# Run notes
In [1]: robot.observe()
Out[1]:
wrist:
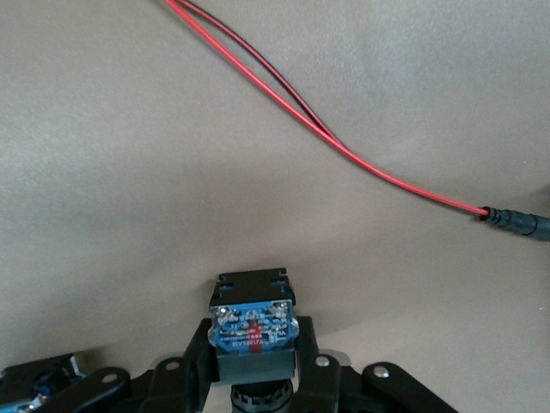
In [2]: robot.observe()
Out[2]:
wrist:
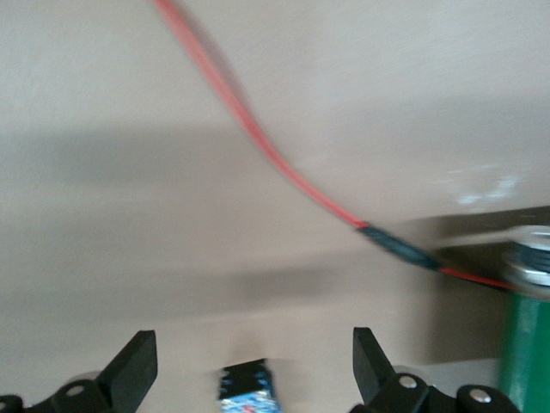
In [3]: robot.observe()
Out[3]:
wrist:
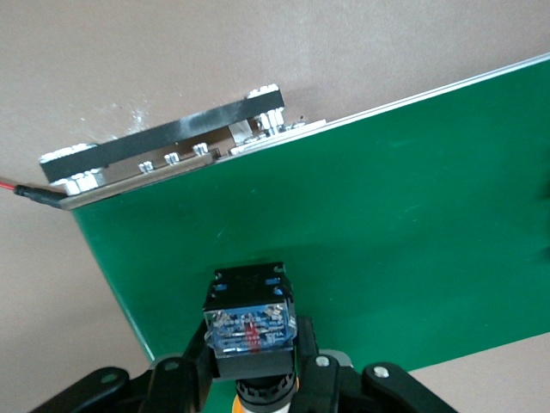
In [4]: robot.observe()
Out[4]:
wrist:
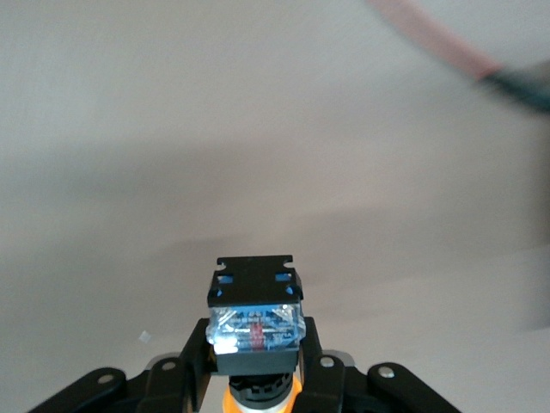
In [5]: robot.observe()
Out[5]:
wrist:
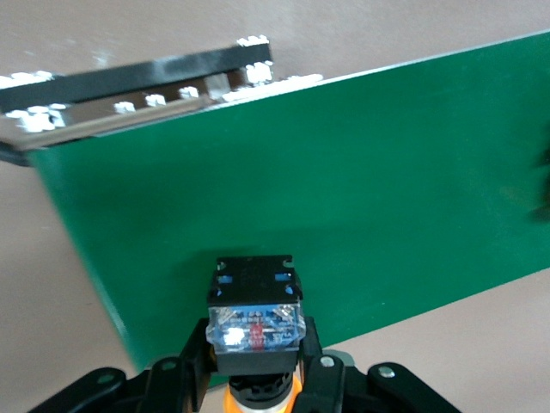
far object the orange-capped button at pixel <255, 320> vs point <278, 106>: Point <278, 106>.
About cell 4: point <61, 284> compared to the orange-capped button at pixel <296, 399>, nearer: The orange-capped button at pixel <296, 399>.
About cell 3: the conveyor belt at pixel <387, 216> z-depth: 16.6 cm.
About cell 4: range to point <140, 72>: 17.4 cm.
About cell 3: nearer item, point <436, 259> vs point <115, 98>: Point <436, 259>.
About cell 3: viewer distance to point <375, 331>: 18.3 cm.
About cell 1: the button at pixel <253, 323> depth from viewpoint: 12.8 cm.
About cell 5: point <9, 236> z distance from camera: 20.8 cm.
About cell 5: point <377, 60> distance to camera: 22.5 cm.
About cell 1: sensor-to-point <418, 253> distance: 16.2 cm.
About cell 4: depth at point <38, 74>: 17.1 cm.
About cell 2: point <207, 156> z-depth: 18.9 cm.
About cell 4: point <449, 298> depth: 23.2 cm.
